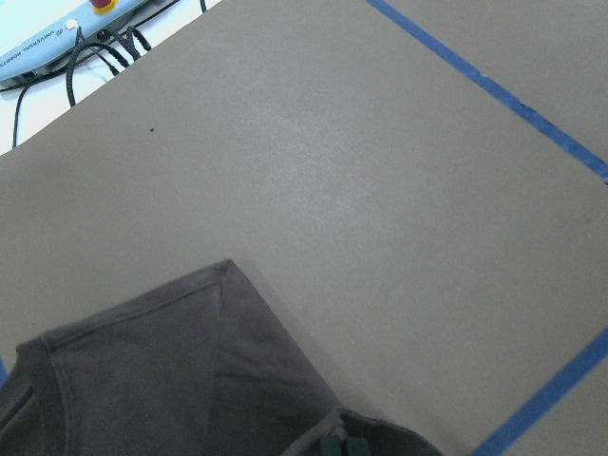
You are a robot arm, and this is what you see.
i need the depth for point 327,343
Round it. Approximately 27 centimetres
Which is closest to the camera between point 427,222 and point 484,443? Point 484,443
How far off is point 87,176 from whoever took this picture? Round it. Approximately 36 centimetres
